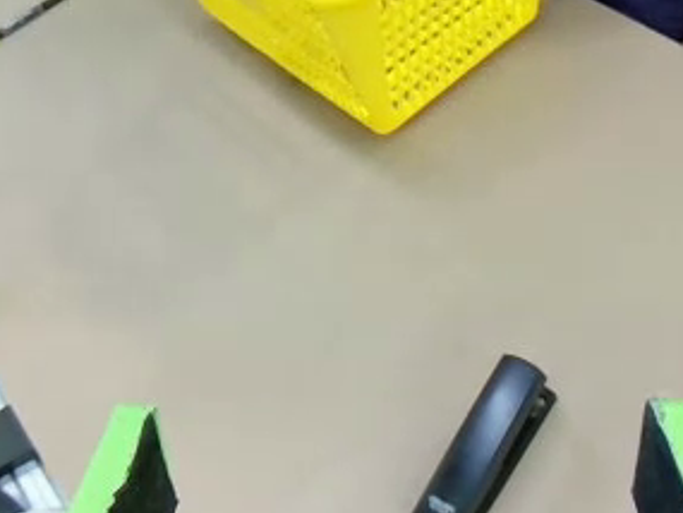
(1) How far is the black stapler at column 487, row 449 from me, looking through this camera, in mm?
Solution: About 483 mm.
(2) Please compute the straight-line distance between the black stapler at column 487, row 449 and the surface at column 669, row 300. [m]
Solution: About 0.175 m.
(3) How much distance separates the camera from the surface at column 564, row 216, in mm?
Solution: About 615 mm.
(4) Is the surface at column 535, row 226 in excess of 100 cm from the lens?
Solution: No.
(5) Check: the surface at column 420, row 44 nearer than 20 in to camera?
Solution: No.
